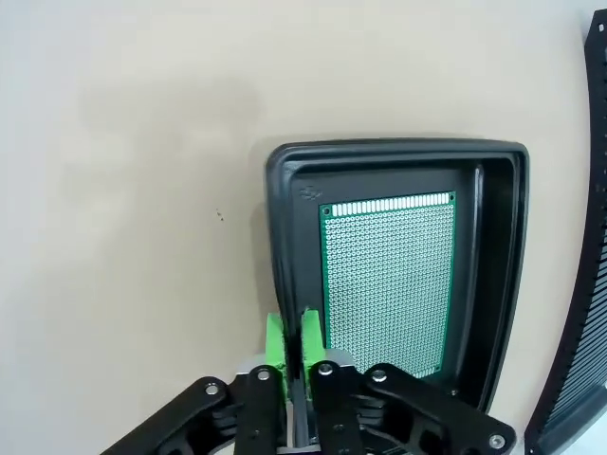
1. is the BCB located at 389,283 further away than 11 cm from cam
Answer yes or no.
Yes.
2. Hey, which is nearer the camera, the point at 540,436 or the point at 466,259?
The point at 466,259.
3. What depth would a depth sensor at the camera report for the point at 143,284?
14.0 cm.
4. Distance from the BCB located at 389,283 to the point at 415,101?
9.4 cm.
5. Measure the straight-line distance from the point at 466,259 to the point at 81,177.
20.3 cm.
